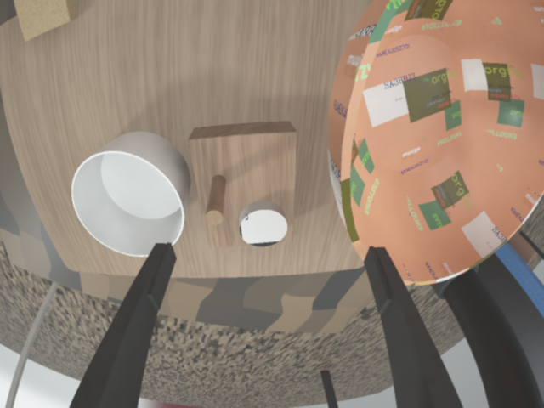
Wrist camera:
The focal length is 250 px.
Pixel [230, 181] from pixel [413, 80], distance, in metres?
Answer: ~0.165 meters.
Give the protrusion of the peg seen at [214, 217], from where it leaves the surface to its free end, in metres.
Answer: ~0.042 meters.
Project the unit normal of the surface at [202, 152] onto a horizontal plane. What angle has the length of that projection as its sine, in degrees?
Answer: ~0 degrees.
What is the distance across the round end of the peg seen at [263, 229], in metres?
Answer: ~0.035 meters.
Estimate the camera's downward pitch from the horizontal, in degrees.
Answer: ~56 degrees.
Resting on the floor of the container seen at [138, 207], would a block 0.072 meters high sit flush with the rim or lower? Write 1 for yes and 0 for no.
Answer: 0
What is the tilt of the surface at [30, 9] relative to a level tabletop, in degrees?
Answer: ~20 degrees.
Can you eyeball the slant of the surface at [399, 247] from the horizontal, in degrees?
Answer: ~73 degrees.
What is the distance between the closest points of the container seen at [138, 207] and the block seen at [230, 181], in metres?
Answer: ~0.008 meters.
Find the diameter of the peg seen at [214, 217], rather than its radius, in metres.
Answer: ~0.010 meters.
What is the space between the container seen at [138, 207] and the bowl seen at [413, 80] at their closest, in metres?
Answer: ~0.091 meters.
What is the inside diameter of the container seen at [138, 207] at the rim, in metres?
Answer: ~0.085 meters.
